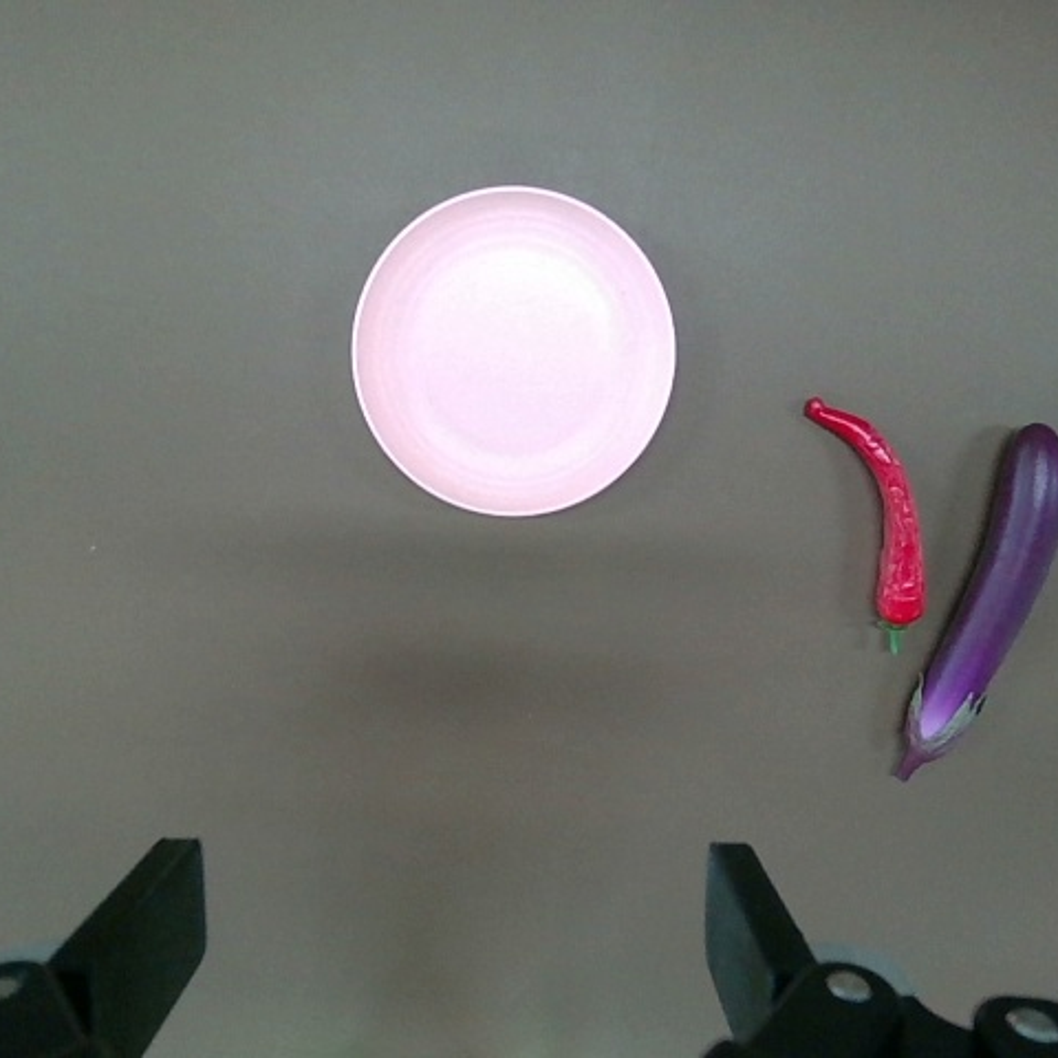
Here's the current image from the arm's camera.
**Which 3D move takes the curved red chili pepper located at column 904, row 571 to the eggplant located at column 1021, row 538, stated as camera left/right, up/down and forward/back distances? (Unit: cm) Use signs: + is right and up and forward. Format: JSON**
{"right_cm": 6.7, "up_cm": 2.1, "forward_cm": -1.6}

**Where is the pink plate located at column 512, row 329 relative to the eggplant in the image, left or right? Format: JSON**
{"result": "left"}

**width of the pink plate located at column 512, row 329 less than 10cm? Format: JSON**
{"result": false}

